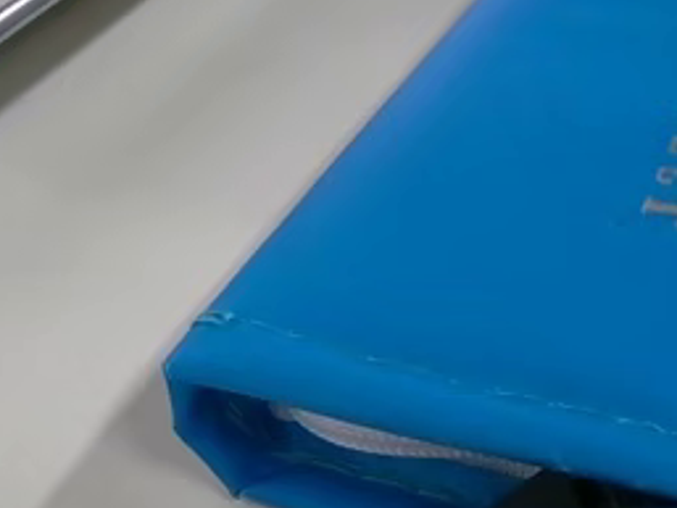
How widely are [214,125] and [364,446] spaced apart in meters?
0.092

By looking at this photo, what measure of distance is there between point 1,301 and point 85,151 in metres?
0.036

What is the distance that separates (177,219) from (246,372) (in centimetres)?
7.0

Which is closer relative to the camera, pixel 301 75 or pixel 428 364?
pixel 428 364

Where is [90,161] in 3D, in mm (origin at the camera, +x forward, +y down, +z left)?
(175, -14, 39)

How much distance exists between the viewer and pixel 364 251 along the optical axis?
0.352 feet

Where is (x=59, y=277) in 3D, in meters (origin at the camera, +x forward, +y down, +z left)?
(0.154, 0.004, 0.039)

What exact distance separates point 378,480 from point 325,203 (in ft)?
0.100

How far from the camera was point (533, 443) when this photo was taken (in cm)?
8.4

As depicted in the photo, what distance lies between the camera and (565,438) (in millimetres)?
84

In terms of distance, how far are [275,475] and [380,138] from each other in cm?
4.1

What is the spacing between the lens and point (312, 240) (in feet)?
0.360

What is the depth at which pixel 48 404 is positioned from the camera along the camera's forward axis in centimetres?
13.7

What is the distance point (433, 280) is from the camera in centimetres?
10.2

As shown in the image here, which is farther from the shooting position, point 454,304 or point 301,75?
point 301,75

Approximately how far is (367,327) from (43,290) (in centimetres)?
7.0

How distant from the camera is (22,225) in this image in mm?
163

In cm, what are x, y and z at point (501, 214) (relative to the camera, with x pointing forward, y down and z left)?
(11.0, -0.4, -1.7)

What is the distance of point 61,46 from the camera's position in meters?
0.203

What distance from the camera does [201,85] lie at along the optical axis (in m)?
0.193

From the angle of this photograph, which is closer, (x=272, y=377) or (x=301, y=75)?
(x=272, y=377)
